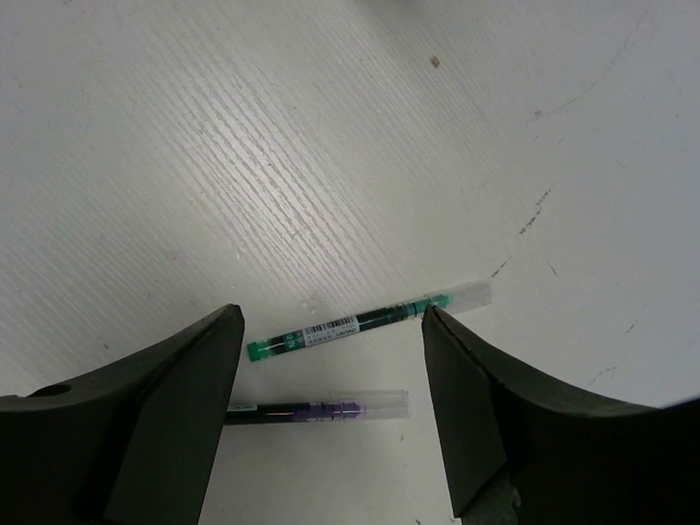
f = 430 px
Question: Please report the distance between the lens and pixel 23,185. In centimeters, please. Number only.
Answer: 19.4

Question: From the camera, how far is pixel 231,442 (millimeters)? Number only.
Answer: 220

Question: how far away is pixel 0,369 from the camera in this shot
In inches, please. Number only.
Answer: 7.6

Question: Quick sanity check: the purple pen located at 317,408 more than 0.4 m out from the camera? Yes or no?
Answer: no

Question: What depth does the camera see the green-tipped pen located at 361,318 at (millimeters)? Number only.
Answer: 232

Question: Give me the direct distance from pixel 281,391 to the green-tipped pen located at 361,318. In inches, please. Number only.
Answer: 2.2

